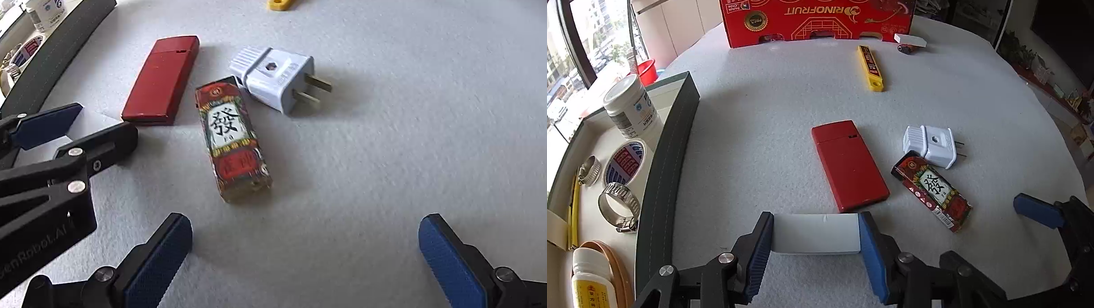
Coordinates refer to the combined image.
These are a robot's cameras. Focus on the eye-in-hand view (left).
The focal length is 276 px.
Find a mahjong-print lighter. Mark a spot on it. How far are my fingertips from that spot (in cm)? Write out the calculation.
Where the fingertips would meet: pixel (308, 212), depth ≈ 12.9 cm
Mahjong-print lighter: pixel (233, 139), depth ≈ 12.4 cm
Ahead = object depth - fingertip depth = 12.4 - 12.9 = -0.5 cm
Right of the fingertips ≈ -3.4 cm
Down from the fingertips ≈ -3.5 cm
Total distance = √(ahead² + right² + down²) = √((-0.5)² + (-3.4)² + (-3.5)²) = 4.9 cm
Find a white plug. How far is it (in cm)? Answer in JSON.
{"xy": [278, 79], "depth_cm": 13.3}
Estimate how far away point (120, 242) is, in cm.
10.4
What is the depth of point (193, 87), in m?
0.156
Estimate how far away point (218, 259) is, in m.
0.104
